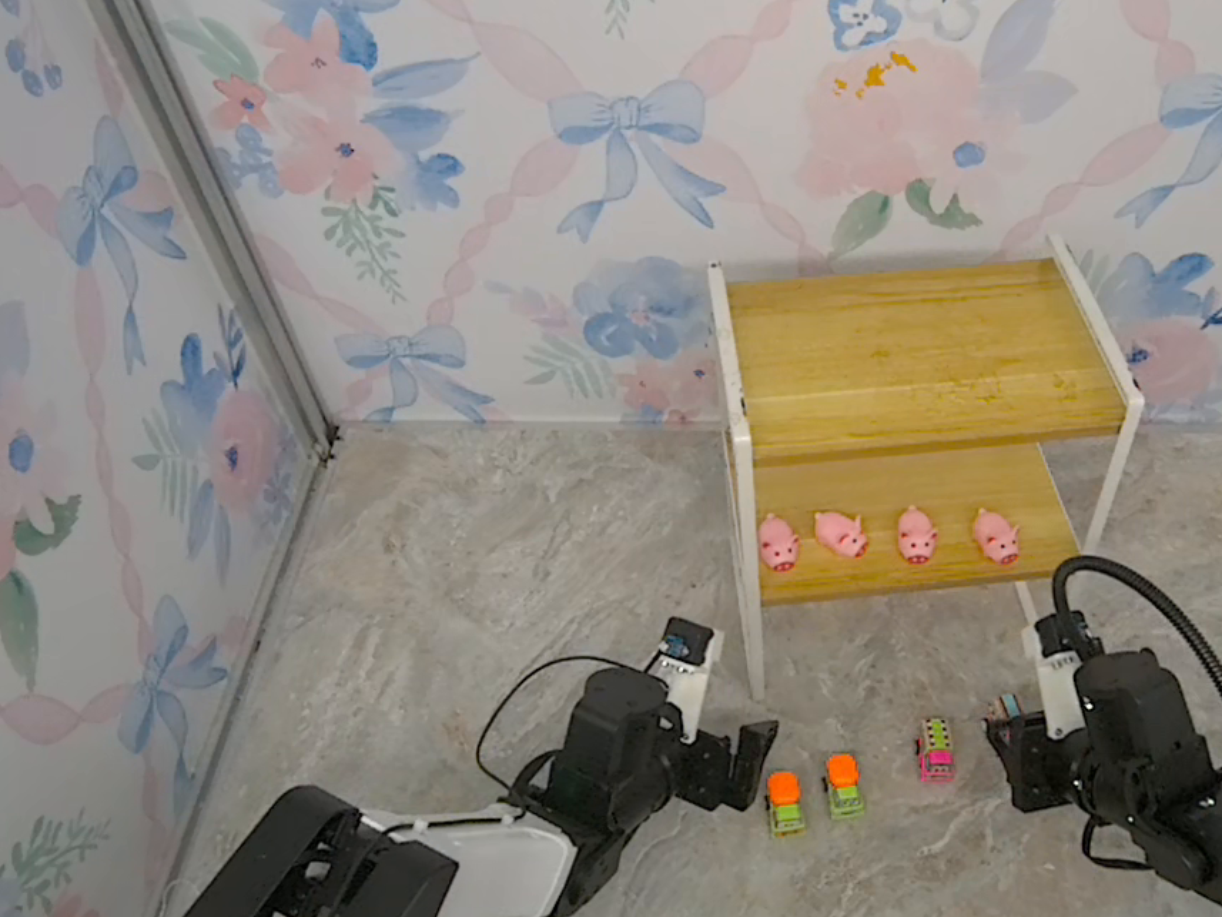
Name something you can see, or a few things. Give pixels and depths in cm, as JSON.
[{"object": "pink toy pig", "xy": [995, 536], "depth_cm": 89.8}, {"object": "pink green toy truck", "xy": [938, 765], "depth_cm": 94.1}]
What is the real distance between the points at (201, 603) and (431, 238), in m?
0.416
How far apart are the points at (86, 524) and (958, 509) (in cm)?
71.0
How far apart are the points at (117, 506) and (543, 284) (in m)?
0.452
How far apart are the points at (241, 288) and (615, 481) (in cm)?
42.0
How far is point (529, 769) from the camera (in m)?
0.742
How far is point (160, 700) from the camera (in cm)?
95.1
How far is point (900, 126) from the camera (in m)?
0.978
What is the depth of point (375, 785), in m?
0.954
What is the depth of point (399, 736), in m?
0.985
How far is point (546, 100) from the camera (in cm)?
96.2
